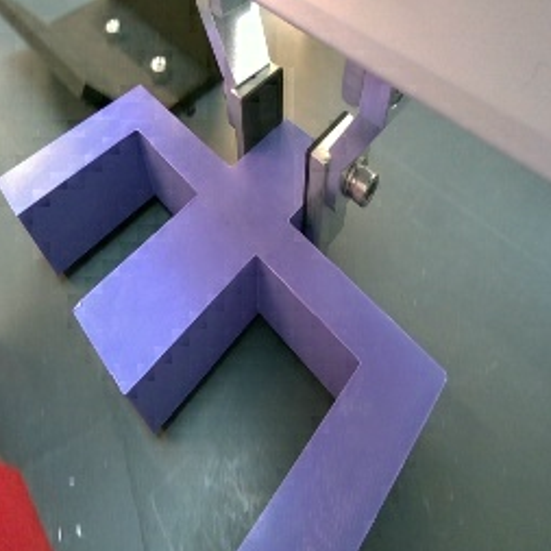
**Which is the more faraway one, the point at x=138, y=123 or the point at x=266, y=377?**
point at x=138, y=123

**What is the distance between the camera and the point at x=240, y=99? I need it in inches. Digits only.**
5.4

**What's the distance to the point at x=334, y=325 from the camera position? I need it in inches. Digits only.**
4.4

**How much distance separates the camera from the point at x=188, y=434? I need it in inches. Digits only.**
4.9

**What depth does the camera see the point at x=262, y=262 at? I need it in inches. Digits only.**
4.9

